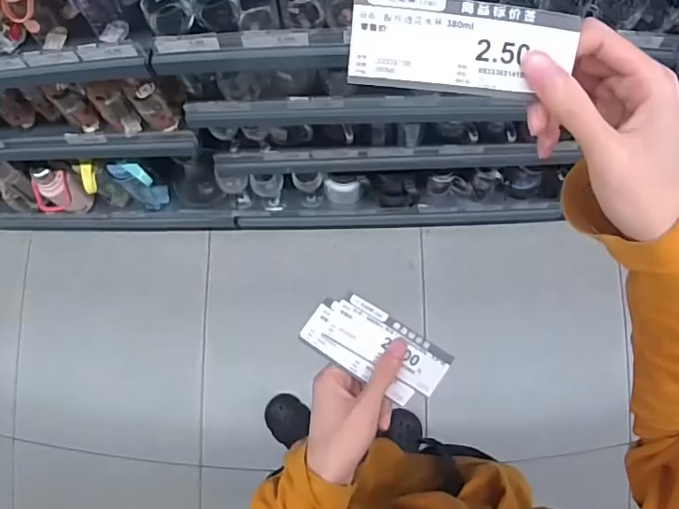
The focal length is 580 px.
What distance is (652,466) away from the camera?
0.357 meters

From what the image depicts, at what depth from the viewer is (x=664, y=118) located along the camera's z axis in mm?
227

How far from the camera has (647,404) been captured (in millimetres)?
358

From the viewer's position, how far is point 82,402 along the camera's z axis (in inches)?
60.13

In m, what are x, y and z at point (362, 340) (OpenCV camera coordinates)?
(0.019, 0.068, 0.451)

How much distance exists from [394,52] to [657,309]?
0.731 ft

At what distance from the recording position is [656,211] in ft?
0.780

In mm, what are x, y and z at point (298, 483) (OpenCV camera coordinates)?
(-28, 175, 411)

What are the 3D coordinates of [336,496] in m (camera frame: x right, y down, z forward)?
(0.000, 0.188, 0.416)

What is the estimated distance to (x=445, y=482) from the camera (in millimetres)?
597

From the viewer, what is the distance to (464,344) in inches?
59.17

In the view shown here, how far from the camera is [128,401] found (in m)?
1.549

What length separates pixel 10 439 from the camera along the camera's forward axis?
59.24 inches
